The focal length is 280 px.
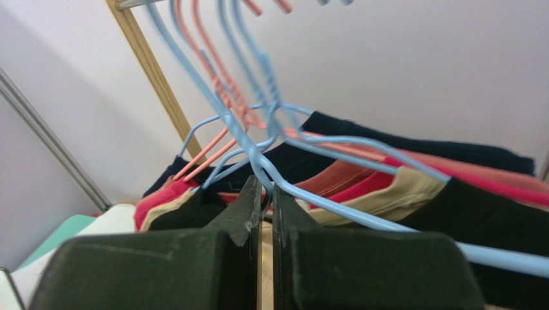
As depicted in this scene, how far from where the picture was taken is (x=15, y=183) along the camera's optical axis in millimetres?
786

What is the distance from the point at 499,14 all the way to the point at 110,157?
0.946 metres

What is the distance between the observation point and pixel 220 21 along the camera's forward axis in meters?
0.469

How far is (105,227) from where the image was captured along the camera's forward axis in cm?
85.6

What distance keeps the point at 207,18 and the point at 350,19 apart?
9.59 inches

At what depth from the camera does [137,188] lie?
0.911 meters

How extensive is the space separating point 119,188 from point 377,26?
2.988 ft

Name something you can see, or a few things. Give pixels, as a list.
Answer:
- hanger hooks (261, 66)

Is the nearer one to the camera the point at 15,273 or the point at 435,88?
the point at 435,88

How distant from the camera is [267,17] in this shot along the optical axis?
1.503ft

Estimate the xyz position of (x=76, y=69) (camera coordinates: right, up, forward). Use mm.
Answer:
(-467, 200, 658)

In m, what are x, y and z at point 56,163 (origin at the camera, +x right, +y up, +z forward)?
(-0.692, -0.035, 0.884)

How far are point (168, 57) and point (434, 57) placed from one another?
47.8 cm

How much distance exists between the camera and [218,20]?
482 millimetres

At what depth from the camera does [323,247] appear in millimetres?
33

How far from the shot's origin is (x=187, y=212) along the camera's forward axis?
0.879ft

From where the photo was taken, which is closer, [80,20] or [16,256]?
[80,20]

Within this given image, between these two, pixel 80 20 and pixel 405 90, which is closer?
pixel 405 90
